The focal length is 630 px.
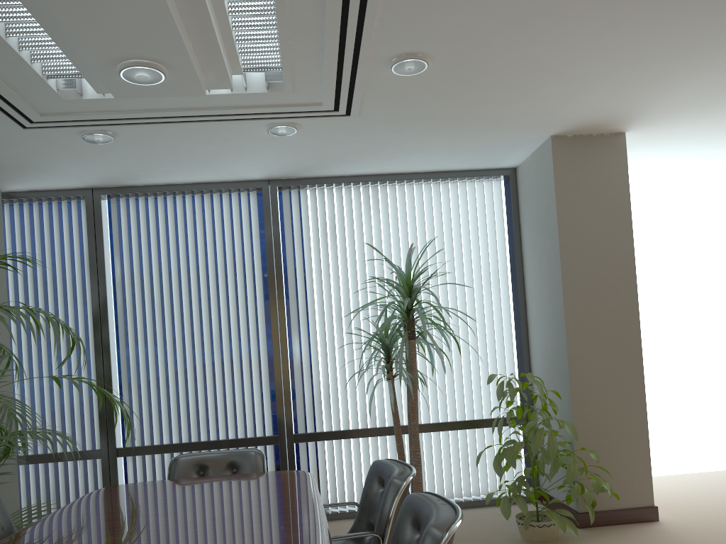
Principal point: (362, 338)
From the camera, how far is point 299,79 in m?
3.56

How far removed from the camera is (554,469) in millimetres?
4398

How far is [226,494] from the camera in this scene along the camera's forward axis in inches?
133

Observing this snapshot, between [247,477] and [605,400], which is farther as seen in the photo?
[605,400]

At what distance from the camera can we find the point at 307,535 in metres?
2.51

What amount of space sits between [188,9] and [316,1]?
56 centimetres

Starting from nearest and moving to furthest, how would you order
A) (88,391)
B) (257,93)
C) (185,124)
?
(257,93)
(185,124)
(88,391)

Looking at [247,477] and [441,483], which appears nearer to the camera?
[247,477]

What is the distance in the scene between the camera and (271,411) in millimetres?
5631

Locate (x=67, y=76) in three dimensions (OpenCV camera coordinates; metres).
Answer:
(-1.59, -1.41, 3.36)

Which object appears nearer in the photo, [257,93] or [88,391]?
[257,93]

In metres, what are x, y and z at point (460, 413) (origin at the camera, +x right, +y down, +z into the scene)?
(0.89, 0.69, 5.72)

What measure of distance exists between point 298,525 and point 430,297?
3364 mm

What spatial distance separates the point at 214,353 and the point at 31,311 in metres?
2.10

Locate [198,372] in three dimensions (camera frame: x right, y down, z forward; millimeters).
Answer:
(-1465, 300, 5556)

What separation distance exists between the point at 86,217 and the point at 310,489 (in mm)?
3455

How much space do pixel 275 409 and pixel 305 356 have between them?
549 mm

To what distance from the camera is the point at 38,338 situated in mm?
5493

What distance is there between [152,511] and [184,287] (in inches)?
112

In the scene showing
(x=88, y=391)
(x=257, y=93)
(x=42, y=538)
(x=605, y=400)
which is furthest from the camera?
(x=88, y=391)

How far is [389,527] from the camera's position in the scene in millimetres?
2961

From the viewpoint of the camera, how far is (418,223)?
5.74 m

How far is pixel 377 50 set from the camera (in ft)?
10.8
